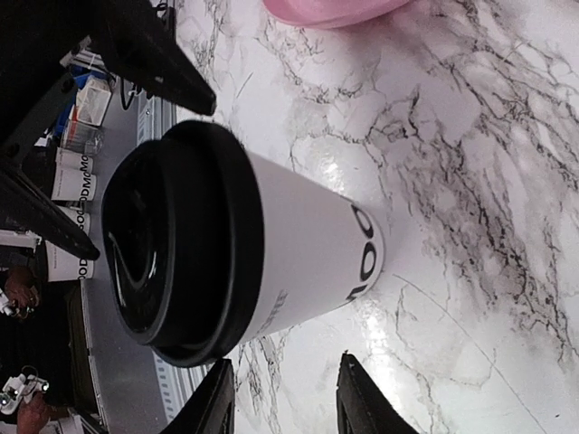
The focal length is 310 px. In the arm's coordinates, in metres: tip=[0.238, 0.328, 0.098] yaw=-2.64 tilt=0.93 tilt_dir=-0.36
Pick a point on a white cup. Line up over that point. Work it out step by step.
White cup: at (308, 254)
Going straight down, the gripper lands at: (388, 330)
Gap right in the picture ≈ 0.005 m (measured in the arm's xy plane; from this camera angle, the point appears left of the landing spot)
Gap up in the picture ≈ 0.040 m
Picture right, in the arm's axes = (cos(yaw), sin(yaw)) = (cos(-2.64), sin(-2.64)) = (-0.877, -0.481)
Picture up, in the arm's axes = (-sin(yaw), cos(yaw)) = (0.481, -0.877)
Move = gap right × picture right + gap up × picture up = 0.005 × (-0.877, -0.481) + 0.040 × (0.481, -0.877) = (0.015, -0.037) m
Target = tip + move = (0.238, 0.328) + (0.015, -0.037) = (0.253, 0.291) m
Distance to move = √(0.015² + (-0.037)²) = 0.040 m
Lined up already (within 0.02 m)? 0.040 ≥ 0.02, so no
